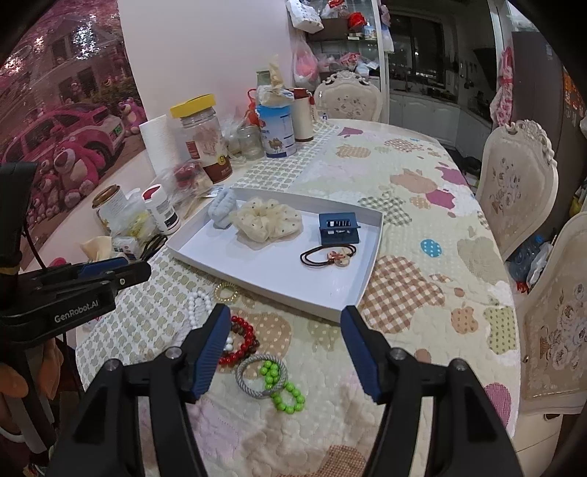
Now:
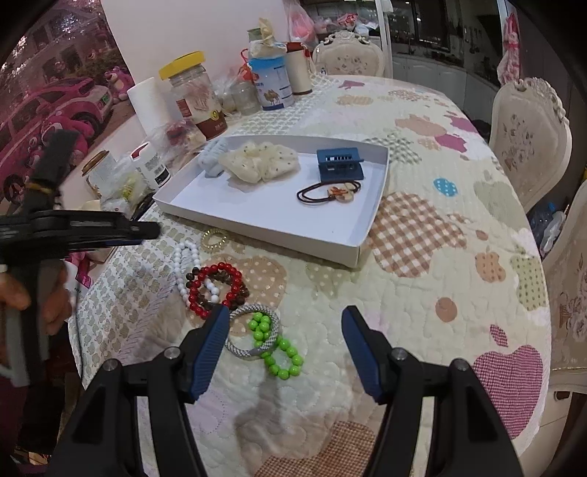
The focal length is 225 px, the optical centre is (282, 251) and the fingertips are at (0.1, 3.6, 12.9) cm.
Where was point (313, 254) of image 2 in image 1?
[314, 313]
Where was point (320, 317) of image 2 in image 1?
[319, 365]
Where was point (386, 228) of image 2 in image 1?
[376, 290]
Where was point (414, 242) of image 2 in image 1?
[399, 302]
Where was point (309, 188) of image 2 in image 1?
[311, 250]
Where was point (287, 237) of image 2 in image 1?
[291, 299]
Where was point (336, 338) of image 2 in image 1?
[332, 382]
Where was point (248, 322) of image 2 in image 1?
[260, 368]
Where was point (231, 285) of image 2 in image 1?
[244, 337]
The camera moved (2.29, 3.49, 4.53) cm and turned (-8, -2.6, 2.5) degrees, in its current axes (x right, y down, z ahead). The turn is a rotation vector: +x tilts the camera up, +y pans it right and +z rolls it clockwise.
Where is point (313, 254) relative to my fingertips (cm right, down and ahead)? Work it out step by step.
Match in image 1: (314, 313)
Lens distortion: too large to triangulate
Estimated depth ≈ 22.8 cm
Right of the camera = (x - centre x) × depth / focal length = (313 - 282) × 22.8 / 225 = 3.1 cm
Down from the camera = (y - centre y) × depth / focal length = (254 - 251) × 22.8 / 225 = 0.3 cm
Offset = (right, down, depth) - fingertips = (3.1, 0.3, 22.8) - (0.1, 3.6, 12.9) = (3.0, -3.3, 9.9) cm
Is that point where the fingertips would close? no
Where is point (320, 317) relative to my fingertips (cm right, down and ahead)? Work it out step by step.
Match in image 1: (319, 365)
Lens distortion: too large to triangulate
Estimated depth ≈ 20.1 cm
Right of the camera ≈ 3.5 cm
Down from the camera ≈ 6.1 cm
Offset = (right, down, depth) - fingertips = (3.5, 6.1, 20.1) - (0.1, 3.6, 12.9) = (3.4, 2.5, 7.2) cm
Is that point where the fingertips would close? no
